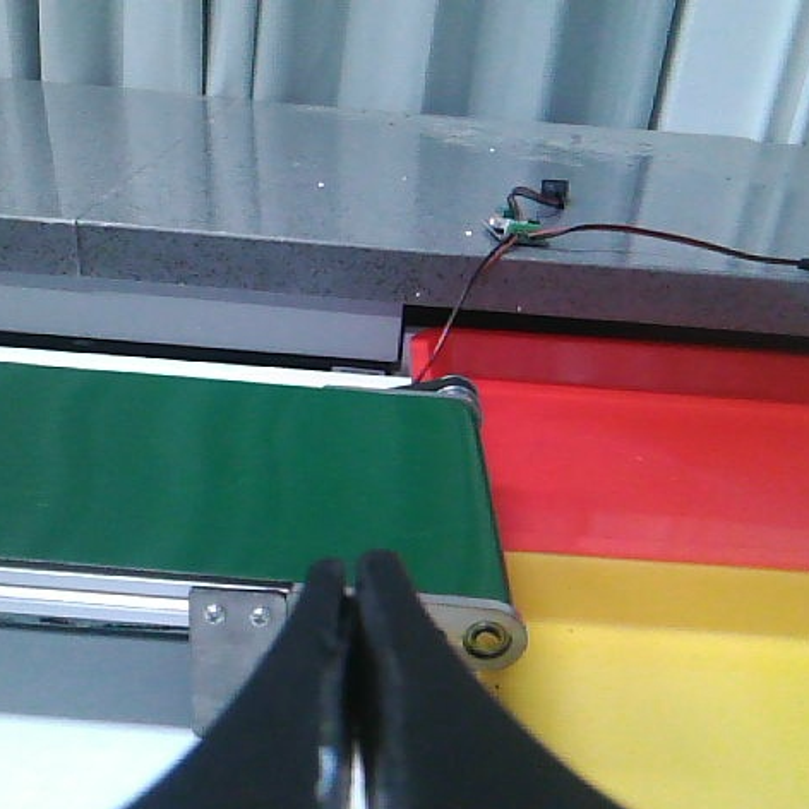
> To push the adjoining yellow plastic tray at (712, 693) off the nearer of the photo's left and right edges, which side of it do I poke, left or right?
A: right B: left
B
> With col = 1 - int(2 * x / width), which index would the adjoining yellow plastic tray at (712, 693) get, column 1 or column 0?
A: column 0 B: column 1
A
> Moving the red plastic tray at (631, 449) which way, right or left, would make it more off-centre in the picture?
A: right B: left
A
